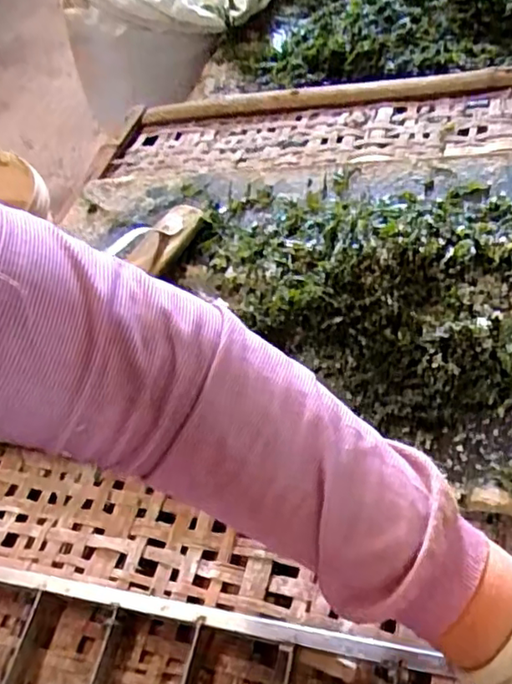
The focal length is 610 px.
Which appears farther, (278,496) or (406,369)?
(406,369)

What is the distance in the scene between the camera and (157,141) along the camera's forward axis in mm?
841

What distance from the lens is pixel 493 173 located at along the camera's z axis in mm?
546

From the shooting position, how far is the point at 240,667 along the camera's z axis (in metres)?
0.383

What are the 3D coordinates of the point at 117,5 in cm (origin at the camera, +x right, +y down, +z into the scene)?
(-23.3, -56.9, 104.5)

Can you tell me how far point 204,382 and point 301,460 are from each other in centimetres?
5.7

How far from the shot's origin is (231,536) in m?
0.442

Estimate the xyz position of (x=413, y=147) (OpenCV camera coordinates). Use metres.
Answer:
(0.172, -0.211, 0.649)

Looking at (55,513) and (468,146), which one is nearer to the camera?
(55,513)

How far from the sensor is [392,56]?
86.2cm

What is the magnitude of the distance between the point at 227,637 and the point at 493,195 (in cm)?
41.7

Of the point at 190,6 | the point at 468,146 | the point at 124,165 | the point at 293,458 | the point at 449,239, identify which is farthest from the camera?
the point at 190,6

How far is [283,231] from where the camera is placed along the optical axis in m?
0.571

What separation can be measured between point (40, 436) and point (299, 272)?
306mm

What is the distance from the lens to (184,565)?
440mm

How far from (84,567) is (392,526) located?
10.95 inches

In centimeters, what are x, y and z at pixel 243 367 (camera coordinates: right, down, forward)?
(-0.5, 1.2, 27.8)

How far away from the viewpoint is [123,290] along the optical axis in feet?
0.879

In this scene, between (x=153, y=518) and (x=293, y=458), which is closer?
(x=293, y=458)

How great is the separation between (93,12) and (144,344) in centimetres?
100.2

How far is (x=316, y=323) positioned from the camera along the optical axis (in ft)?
1.601

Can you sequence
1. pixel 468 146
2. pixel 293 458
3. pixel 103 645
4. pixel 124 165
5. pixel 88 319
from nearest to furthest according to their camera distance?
pixel 88 319 → pixel 293 458 → pixel 103 645 → pixel 468 146 → pixel 124 165

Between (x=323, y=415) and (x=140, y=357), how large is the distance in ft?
0.291
